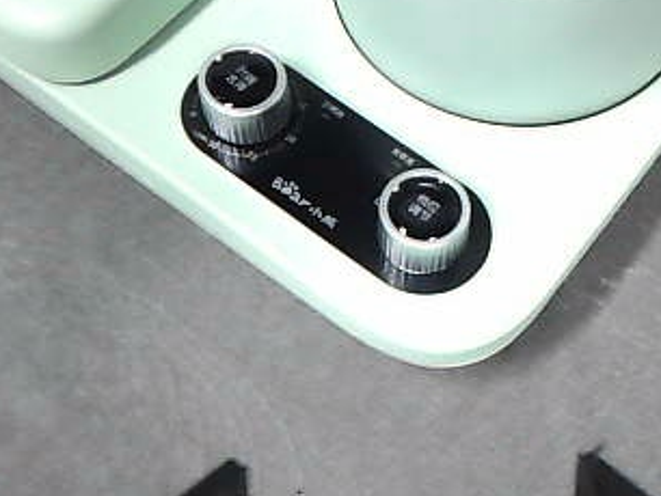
(1) Q: distance between the point seen at (534, 24) and pixel (182, 104) in m? Number only.
Solution: 0.141
(2) How far into the scene is pixel (152, 87), counting from the camera in m? Number only.
Solution: 0.387
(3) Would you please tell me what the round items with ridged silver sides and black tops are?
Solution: They are control knobs on the appliance's black panel.
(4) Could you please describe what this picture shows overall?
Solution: A pale green kitchen-style appliance with rounded corners sits on a plain grey surface. A black control panel with two silver-rimmed knobs is set into its corner, and parts of two green raised shapes are visible at the top. Dark tips, probably the gripper's, show at the bottom edge.
(5) Distance of the point seen at (534, 24) from the lens in m? Number only.
Solution: 0.316
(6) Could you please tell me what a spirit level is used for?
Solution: A spirit level is used to check whether a surface is perfectly horizontal or vertical.
